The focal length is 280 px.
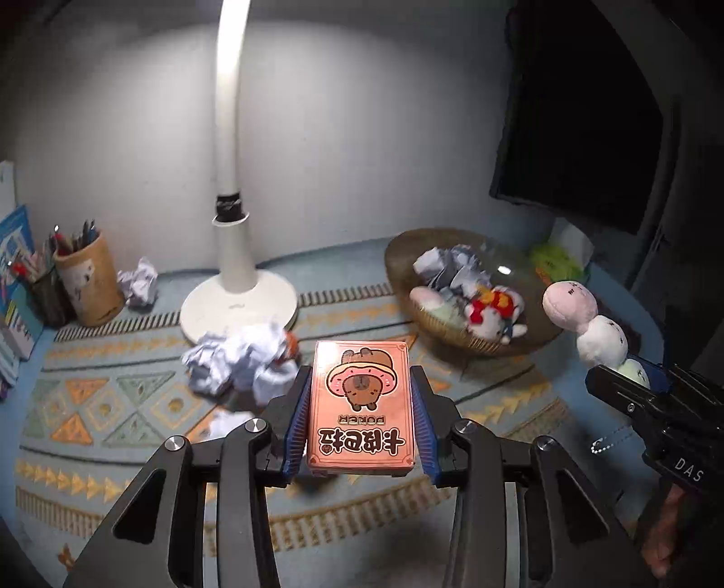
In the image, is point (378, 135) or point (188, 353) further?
point (378, 135)

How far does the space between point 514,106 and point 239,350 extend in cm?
44.9

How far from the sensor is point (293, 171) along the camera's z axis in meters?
0.355

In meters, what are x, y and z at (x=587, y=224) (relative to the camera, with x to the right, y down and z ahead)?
(0.558, -0.190, 0.488)

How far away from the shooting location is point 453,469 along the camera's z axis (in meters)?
0.065

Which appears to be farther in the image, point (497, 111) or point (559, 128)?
point (497, 111)

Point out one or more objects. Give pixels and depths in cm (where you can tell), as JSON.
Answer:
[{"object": "card box", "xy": [361, 407], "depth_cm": 10.2}, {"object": "patterned mat", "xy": [113, 407]}, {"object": "lamp", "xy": [235, 272], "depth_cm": 33.1}]

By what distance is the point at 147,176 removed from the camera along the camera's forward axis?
10.76 inches

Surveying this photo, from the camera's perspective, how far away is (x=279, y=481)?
0.216 ft

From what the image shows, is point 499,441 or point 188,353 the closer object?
point 499,441

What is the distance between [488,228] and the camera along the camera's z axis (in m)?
0.539

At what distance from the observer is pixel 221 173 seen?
25.9 centimetres

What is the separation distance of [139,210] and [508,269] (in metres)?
0.589

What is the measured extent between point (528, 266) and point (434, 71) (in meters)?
0.350

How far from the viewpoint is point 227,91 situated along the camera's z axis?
200 millimetres

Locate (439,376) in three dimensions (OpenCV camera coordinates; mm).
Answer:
(91, 84, 300)

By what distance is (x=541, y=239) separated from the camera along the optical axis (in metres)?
0.620

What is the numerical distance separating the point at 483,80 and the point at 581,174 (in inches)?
10.16
